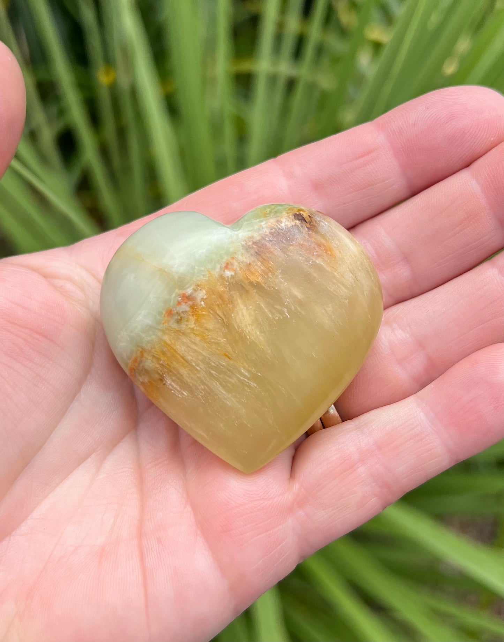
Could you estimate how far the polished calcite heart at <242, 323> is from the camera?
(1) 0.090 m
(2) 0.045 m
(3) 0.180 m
3
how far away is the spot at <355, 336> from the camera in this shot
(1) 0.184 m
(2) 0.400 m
1
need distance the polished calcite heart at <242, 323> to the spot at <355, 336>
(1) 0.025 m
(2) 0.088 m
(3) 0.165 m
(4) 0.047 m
1
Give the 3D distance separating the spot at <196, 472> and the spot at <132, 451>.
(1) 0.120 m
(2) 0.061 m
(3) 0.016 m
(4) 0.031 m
3
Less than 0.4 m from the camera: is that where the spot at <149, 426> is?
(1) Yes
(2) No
1
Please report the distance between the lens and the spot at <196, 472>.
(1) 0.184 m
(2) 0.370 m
1
